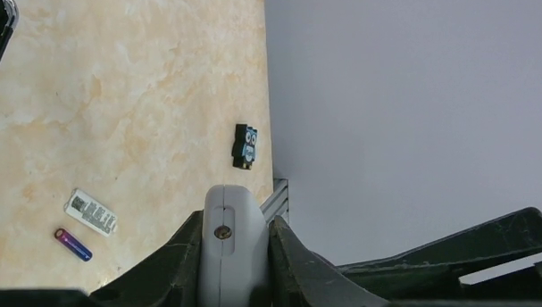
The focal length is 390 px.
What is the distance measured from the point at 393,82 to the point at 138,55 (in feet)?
1.561

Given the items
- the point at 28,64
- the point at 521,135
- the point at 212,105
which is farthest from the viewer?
the point at 521,135

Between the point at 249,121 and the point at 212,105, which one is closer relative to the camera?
the point at 212,105

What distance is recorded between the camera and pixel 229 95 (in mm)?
597

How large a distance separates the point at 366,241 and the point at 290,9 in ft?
1.622

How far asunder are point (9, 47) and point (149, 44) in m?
0.165

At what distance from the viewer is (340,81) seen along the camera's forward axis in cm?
75.1

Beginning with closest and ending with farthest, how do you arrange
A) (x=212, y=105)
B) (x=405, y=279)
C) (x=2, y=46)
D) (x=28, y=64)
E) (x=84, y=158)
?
1. (x=405, y=279)
2. (x=2, y=46)
3. (x=28, y=64)
4. (x=84, y=158)
5. (x=212, y=105)

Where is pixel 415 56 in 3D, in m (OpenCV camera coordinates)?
(0.245, -0.164, 0.691)

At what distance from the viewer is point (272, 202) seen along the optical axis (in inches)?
31.12

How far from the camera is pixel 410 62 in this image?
697mm

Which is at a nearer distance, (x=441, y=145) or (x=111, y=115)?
(x=111, y=115)

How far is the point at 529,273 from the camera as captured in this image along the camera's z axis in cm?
21.0

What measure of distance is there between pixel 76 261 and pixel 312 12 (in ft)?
1.938

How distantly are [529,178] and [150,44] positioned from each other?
0.648 m

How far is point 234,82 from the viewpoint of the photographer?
61.2cm

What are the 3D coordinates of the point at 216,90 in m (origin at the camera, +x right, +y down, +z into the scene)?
(-0.080, -0.090, 0.559)

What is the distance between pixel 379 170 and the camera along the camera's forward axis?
776mm

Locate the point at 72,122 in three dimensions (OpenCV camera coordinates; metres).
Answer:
(-0.174, -0.027, 0.324)

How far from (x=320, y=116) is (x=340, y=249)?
30.1 cm

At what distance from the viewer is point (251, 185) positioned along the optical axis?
0.696 m

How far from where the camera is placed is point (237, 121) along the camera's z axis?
2.064 feet
